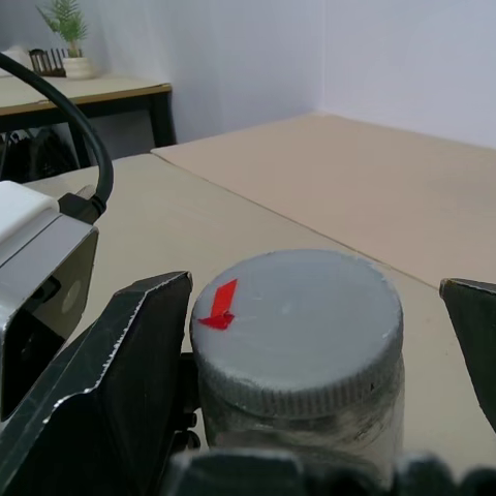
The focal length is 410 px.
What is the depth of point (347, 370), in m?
0.071
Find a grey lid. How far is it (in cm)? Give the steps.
Position in the image: (310, 341)
Endpoints: (191, 334), (401, 334)
Apparent size = 401 - 191 = 210 px
Physical size ≈ 4.2 cm
Depth = focal length × physical size / apparent size = 410 × 4.2 / 210 = 8.2 cm
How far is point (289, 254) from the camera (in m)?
0.102
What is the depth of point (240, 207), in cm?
46.1
